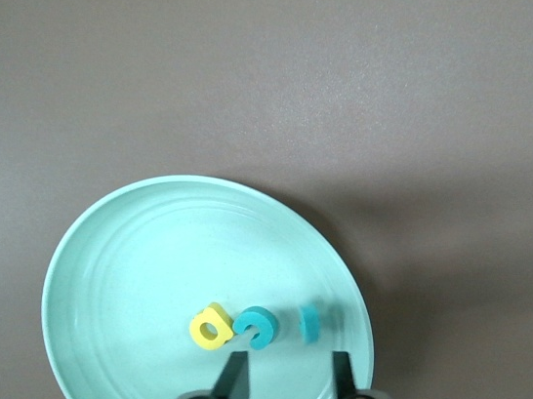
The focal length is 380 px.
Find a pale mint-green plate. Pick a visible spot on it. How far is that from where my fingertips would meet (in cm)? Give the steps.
Where the fingertips would meet: pixel (288, 372), depth ≈ 16.4 cm
Pale mint-green plate: pixel (167, 247), depth ≈ 22.4 cm
Ahead = object depth − fingertip depth = 22.4 − 16.4 = 6.0 cm
Right of the fingertips ≈ -7.6 cm
Down from the fingertips ≈ -5.2 cm
Total distance = √(ahead² + right² + down²) = √(6.0² + (-7.6)² + (-5.2)²) = 11.0 cm
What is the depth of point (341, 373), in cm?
14.0
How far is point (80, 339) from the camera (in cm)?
23.2
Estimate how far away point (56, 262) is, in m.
0.214
